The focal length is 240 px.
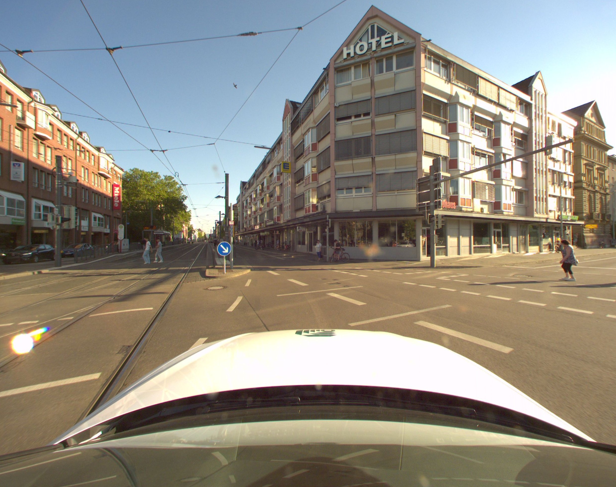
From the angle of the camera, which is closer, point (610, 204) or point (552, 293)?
point (552, 293)

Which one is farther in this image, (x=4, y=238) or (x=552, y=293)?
(x=4, y=238)

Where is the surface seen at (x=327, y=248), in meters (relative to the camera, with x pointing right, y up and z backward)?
(1.45, -0.34, -18.51)

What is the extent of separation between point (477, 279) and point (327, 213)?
12.1 metres

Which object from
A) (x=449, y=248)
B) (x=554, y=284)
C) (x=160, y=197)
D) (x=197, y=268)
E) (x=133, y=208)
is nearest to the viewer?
(x=554, y=284)

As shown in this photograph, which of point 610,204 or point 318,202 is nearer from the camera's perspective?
point 318,202

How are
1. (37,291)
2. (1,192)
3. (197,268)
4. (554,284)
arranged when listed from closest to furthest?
(37,291) → (554,284) → (197,268) → (1,192)

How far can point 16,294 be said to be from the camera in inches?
279

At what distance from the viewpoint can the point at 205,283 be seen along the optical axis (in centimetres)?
849

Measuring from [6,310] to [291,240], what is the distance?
25939mm

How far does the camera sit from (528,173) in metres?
25.3

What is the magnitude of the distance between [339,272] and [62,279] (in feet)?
37.6

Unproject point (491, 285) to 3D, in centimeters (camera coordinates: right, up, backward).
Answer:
(607, -138, -798)

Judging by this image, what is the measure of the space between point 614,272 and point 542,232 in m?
20.0

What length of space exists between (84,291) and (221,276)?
4.12 metres

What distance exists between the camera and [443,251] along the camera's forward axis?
1955 centimetres

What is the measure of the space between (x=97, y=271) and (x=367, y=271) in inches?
525

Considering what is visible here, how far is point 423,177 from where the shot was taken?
1576 cm

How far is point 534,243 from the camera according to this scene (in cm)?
2774

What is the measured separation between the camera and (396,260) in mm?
18009

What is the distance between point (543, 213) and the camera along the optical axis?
25792mm

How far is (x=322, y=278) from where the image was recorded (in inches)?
383

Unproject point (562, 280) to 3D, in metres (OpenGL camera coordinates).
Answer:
(9.41, -1.36, -8.88)
